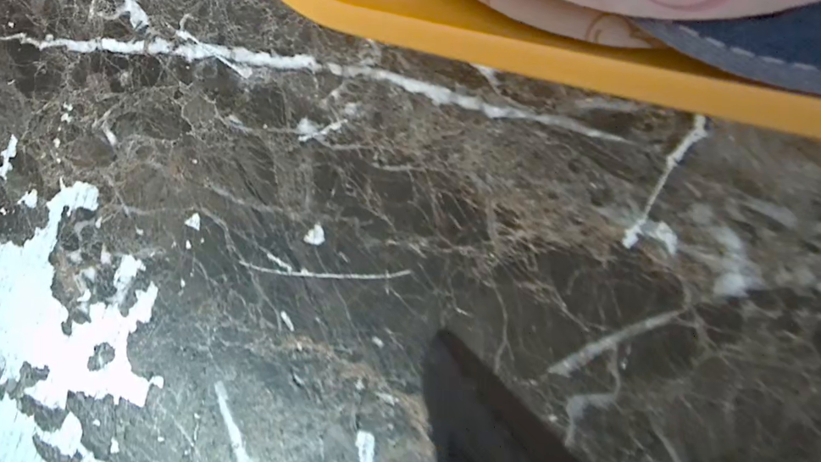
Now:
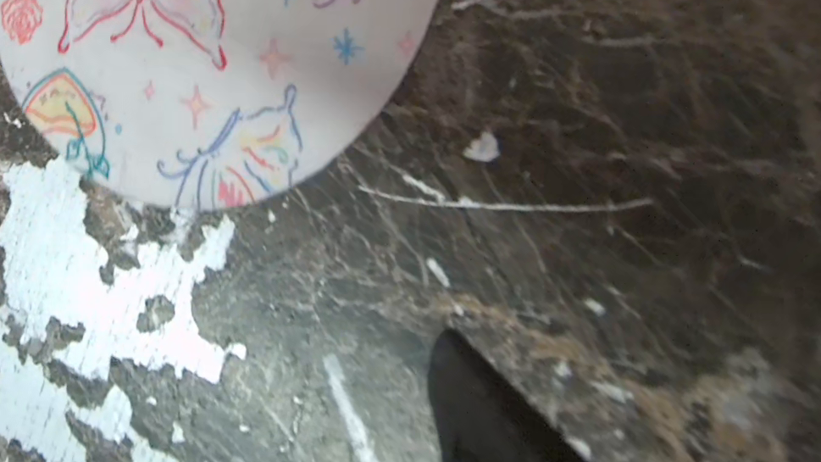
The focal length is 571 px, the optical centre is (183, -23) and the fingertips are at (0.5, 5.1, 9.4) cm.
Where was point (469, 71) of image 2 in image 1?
[308, 183]
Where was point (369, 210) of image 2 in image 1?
[245, 278]
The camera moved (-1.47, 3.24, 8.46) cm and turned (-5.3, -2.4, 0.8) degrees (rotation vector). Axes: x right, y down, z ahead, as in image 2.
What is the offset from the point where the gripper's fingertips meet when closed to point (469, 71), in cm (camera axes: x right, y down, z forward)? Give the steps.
Same point in image 1: (308, 183)
Lens distortion: small
Corrected for the turn = (308, 183) rotated by (5.3, 2.4, -0.8) degrees = (332, 125)
Disparity in x = 332 - 469 = -137 px
Pixels from centre = 332 - 183 = 149 px
Depth = (focal length · move right - pixels from centre · move ahead) / disparity = (571 · (-1.47) - 149 · 8.46) / (-137) = (-839.37 - 1260.54) / (-137) = -2099.91 / (-137) = 15.3 cm
Right of the camera = (x - centre x) · depth / focal length = (469 - 183) · 15.3 / 571 = 7.7 cm
Down from the camera = (y - centre y) · depth / focal length = (71 - (-23)) · 15.3 / 571 = 2.5 cm
Offset = (right, down, depth) - fingertips = (7.7, 2.5, 15.3) - (0.5, 5.1, 9.4) = (7.2, -2.6, 5.9) cm
Would the fingertips close on that exact spot? no
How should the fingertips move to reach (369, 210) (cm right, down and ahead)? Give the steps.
Same point in image 1: (245, 278)
Lens distortion: small
Corrected for the turn = (245, 278) rotated by (5.3, 2.4, -0.8) degrees = (270, 214)
Disparity in x = 270 - 369 = -99 px
Pixels from centre = 270 - 183 = 87 px
Depth = (focal length · move right - pixels from centre · move ahead) / disparity = (571 · (-1.47) - 87 · 8.46) / (-99) = (-839.37 - 736.02) / (-99) = -1575.39 / (-99) = 15.9 cm
Right of the camera ≈ 5.2 cm
Down from the camera ≈ 6.1 cm
Offset = (right, down, depth) - fingertips = (5.2, 6.1, 15.9) - (0.5, 5.1, 9.4) = (4.7, 1.0, 6.5) cm
Would the fingertips close on that exact spot? no
